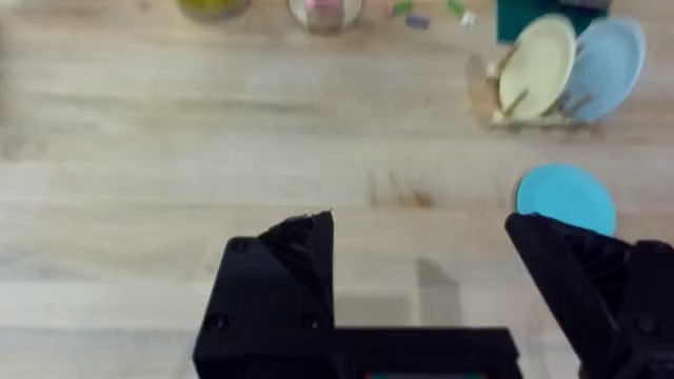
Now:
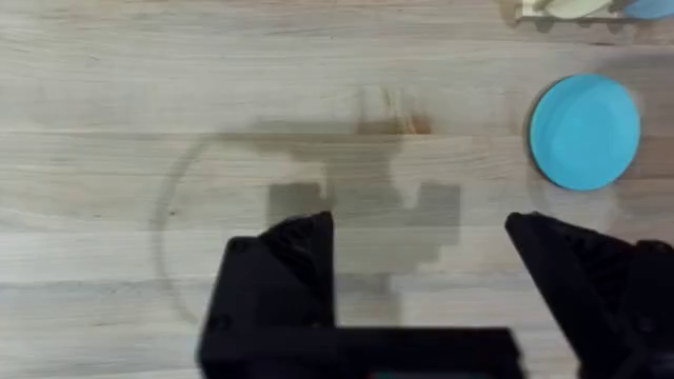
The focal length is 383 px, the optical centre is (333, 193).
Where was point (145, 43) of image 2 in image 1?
[207, 137]
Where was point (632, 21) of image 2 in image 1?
[584, 128]
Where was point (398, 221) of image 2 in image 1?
[408, 282]
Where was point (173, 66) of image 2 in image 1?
[225, 153]
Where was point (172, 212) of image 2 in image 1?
[208, 267]
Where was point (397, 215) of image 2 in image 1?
[406, 276]
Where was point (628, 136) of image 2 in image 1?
[603, 211]
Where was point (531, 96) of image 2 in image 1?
[512, 179]
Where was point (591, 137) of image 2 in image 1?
[571, 212]
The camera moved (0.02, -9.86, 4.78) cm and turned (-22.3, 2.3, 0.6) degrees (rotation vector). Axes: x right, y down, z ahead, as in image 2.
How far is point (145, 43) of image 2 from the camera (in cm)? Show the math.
Same point in image 1: (207, 137)
Lens distortion: small
Without the rotation = (207, 137) rotated by (22.3, -2.3, -0.6) degrees = (167, -34)
Disparity in y = -34 - 43 = -77 px
Pixels from centre = -34 - 193 = -227 px
Depth = (focal length · move down - pixels from centre · move ahead) / disparity = (383 · (-9.86) - (-227) · 4.78) / (-77) = (-3776.38 - (-1085.06)) / (-77) = -2691.32 / (-77) = 35.0 cm
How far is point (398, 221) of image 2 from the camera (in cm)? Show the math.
Same point in image 1: (408, 282)
Lens distortion: small
Without the rotation = (408, 282) rotated by (22.3, -2.3, -0.6) degrees = (391, 130)
Disparity in y = 130 - 221 = -91 px
Pixels from centre = 130 - 193 = -63 px
Depth = (focal length · move down - pixels from centre · move ahead) / disparity = (383 · (-9.86) - (-63) · 4.78) / (-91) = (-3776.38 - (-301.14)) / (-91) = -3475.24 / (-91) = 38.2 cm
